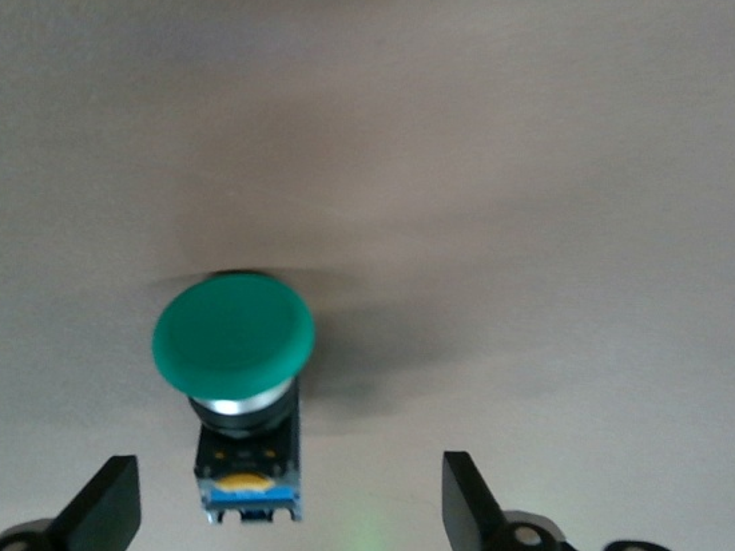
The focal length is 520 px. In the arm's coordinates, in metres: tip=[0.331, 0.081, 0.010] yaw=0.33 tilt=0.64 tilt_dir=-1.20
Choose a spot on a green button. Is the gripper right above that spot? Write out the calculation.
Green button: at (233, 333)
Going straight down, the gripper lands at: (293, 465)
Error right in the image ≈ -0.010 m
Error up in the image ≈ 0.063 m
Image right, in the arm's axes = (cos(yaw), sin(yaw)) = (cos(0.33), sin(0.33)) = (0.946, 0.324)
Image up, in the arm's axes = (-sin(yaw), cos(yaw)) = (-0.324, 0.946)
Move = error right × image right + error up × image up = -0.010 × (0.946, 0.324) + 0.063 × (-0.324, 0.946) = (-0.030, 0.056) m
Goal = tip + move = (0.331, 0.081) + (-0.030, 0.056) = (0.301, 0.137) m
Length of the move = √((-0.030)² + 0.056²) = 0.064 m
Lined up (within 0.02 m)? 0.064 ≥ 0.02, so no
